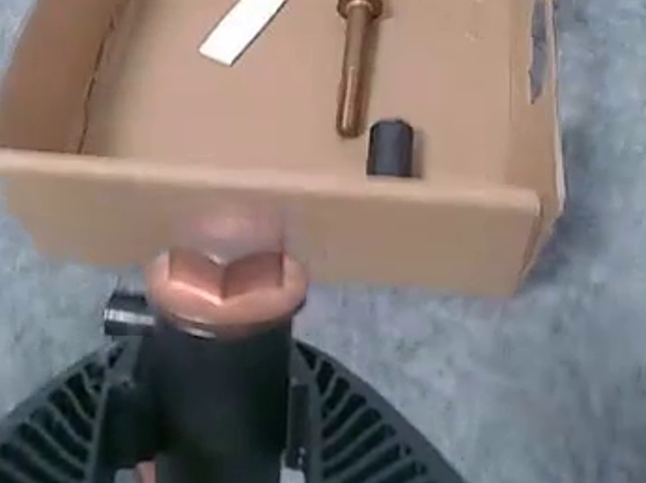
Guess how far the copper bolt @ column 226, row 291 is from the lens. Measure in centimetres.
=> 10.0
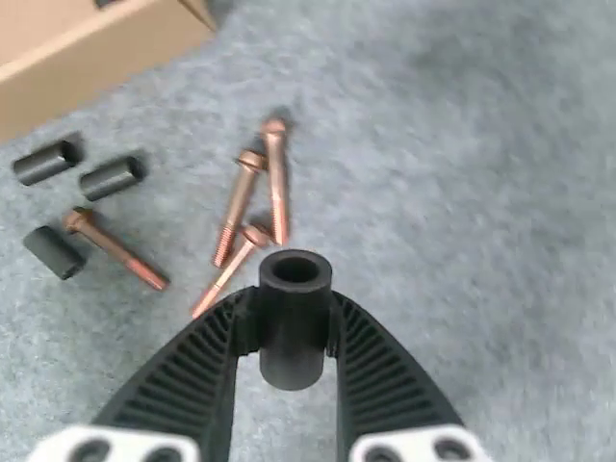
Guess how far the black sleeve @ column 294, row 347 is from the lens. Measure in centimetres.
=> 12.0
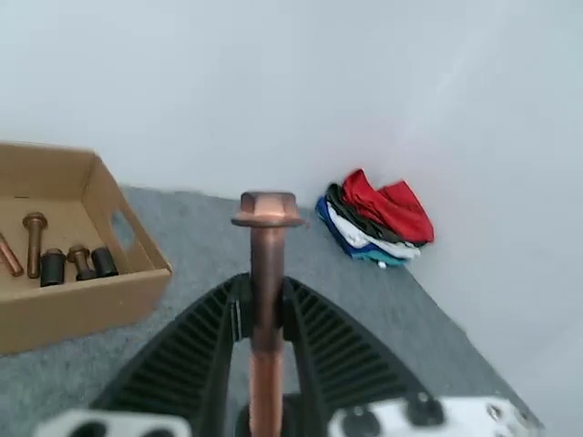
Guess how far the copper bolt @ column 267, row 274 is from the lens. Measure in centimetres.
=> 12.1
